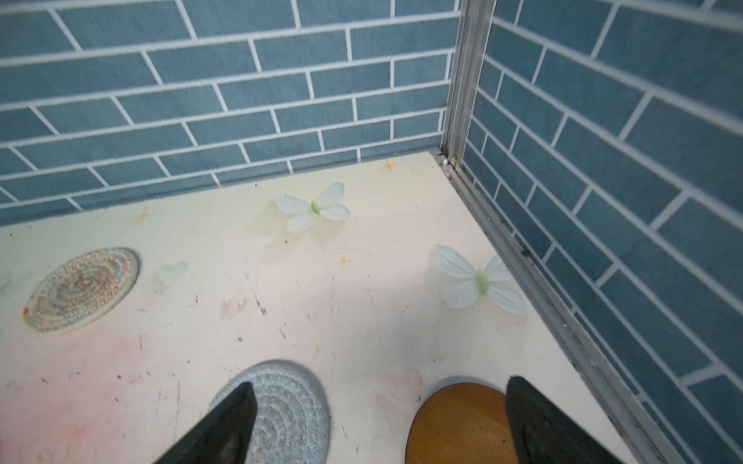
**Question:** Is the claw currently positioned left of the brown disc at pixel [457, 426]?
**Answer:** Yes.

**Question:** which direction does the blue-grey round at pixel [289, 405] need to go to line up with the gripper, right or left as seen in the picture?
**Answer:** right

